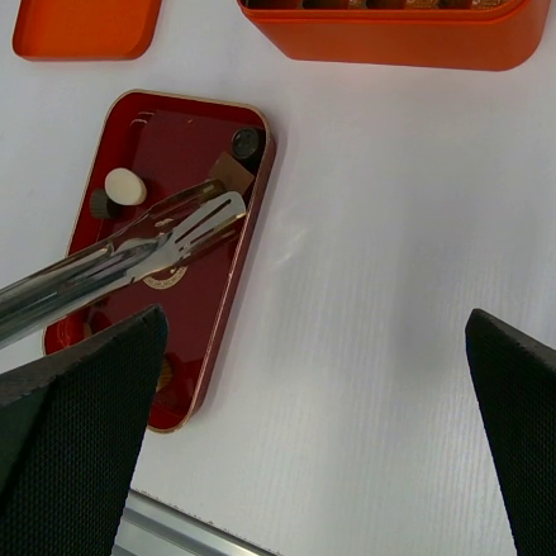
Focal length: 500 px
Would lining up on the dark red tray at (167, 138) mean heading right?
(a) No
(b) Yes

(a)

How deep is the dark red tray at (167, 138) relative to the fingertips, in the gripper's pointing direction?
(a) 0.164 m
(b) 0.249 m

(b)

